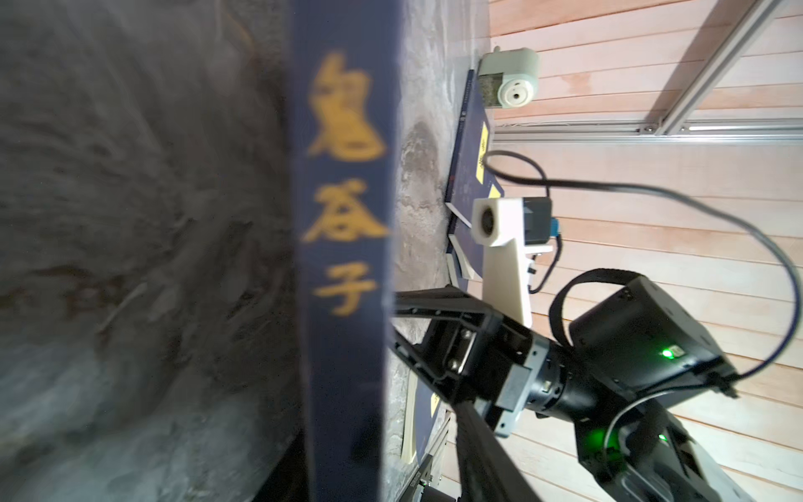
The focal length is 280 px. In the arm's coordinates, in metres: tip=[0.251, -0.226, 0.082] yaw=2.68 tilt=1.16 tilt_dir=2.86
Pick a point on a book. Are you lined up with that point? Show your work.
Book: pixel (472, 183)
Where the gripper would land, going straight down: (251, 362)
Offset right in the picture ≈ 0.382 m
Offset up in the picture ≈ 0.049 m
Picture right, in the arm's axes = (cos(yaw), sin(yaw)) = (cos(2.68), sin(2.68)) = (-0.895, 0.445)
Picture up, in the arm's axes = (-sin(yaw), cos(yaw)) = (-0.445, -0.895)
Move = offset right × picture right + offset up × picture up = 0.382 × (-0.895, 0.445) + 0.049 × (-0.445, -0.895) = (-0.364, 0.126) m
New position = tip + move = (0.251, -0.226) + (-0.364, 0.126) = (-0.113, -0.100) m
Distance to move = √((-0.364)² + 0.126²) = 0.385 m
Lined up (within 0.02 m)? 0.385 ≥ 0.02, so no
